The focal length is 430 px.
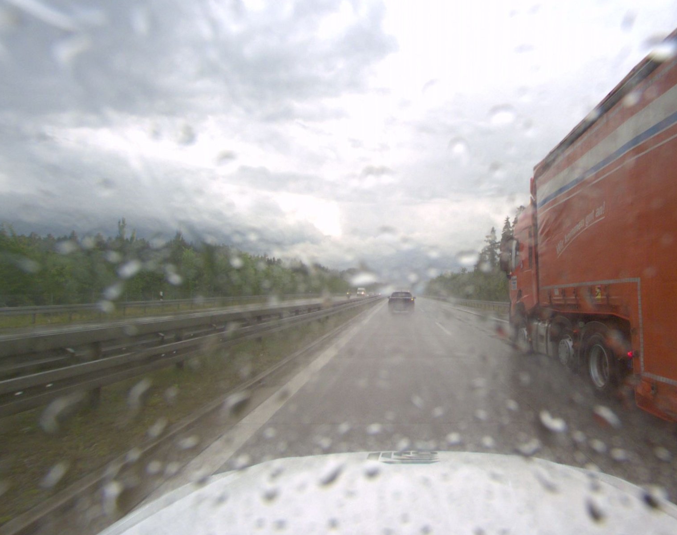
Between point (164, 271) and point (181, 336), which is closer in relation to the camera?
point (181, 336)

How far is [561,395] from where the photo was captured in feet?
18.6

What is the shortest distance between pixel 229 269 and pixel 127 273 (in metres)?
17.2

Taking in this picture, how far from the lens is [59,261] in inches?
1050

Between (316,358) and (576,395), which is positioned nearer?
(576,395)

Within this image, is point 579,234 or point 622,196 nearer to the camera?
point 622,196

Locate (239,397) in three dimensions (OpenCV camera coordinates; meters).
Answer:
(-1.45, 1.98, 6.79)

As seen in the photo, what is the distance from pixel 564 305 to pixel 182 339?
251 inches

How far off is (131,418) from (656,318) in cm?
606

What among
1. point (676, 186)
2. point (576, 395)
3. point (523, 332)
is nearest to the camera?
point (676, 186)

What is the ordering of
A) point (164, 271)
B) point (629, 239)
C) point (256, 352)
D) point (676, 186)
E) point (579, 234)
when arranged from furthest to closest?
1. point (164, 271)
2. point (256, 352)
3. point (579, 234)
4. point (629, 239)
5. point (676, 186)

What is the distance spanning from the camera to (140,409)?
5.69 metres

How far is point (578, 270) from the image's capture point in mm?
6255

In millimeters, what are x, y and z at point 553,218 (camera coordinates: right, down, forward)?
(3889, -862, 7310)

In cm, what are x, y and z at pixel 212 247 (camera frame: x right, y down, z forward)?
(-1230, -189, 4631)

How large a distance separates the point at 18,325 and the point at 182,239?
818 inches

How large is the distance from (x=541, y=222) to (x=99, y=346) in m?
7.51

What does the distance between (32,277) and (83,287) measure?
4.65 m

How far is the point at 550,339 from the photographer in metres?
7.56

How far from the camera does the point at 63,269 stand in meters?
26.6

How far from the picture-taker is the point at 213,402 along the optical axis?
6070 mm

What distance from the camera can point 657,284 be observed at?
4.13 metres

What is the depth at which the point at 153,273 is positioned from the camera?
36.4 meters
